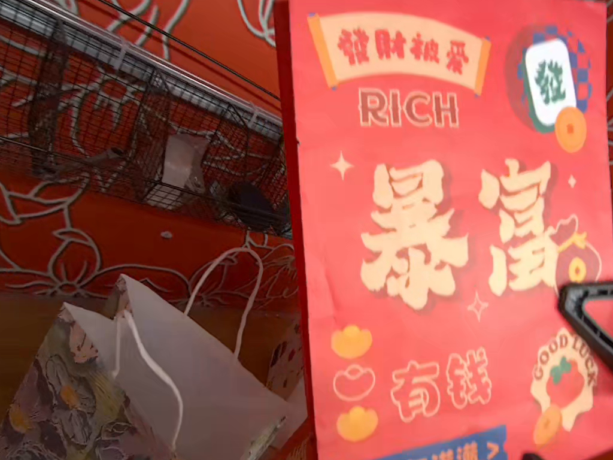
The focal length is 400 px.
Tell me the distance between the surface at (249, 32) and the surface at (313, 35). (Unit: millimetres) -> about 451 mm
Is the surface at (249, 32) out past 1000 mm from the camera? -> no
what depth is the surface at (600, 152) at
(Unit: millimetres) -> about 245 mm
From the camera, how far is the surface at (345, 319)? (Unit: millimetres) -> about 193 mm
How much distance lies between the surface at (600, 152) and the surface at (365, 312), point to point? (Unit: millimetres) -> about 185 mm
Would the surface at (324, 283) be more than 400 mm from the camera in this shot? -> no
What is the depth value of the surface at (313, 35)? (Unit: millimetres) -> about 186 mm
